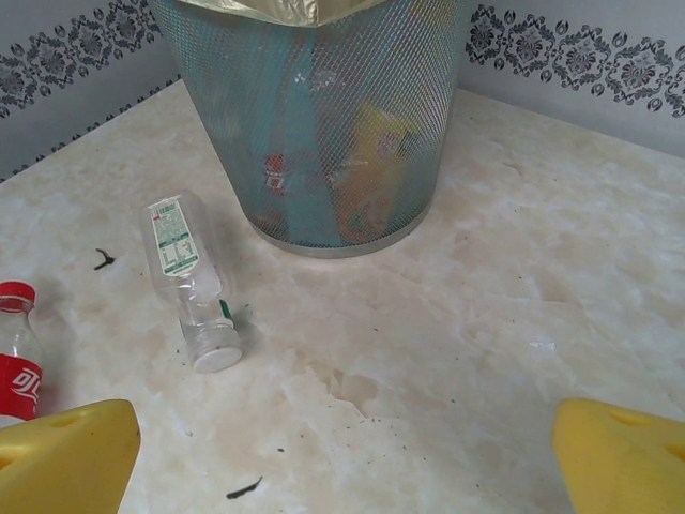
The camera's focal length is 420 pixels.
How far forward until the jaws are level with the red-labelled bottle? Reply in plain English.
Approx. 18.6 cm.

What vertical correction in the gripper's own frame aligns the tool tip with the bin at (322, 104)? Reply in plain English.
The gripper should go 4.6 cm up.

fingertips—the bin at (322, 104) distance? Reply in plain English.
22.0 cm.

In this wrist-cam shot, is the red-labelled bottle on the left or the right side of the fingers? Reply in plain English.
Pretty sure it's left.

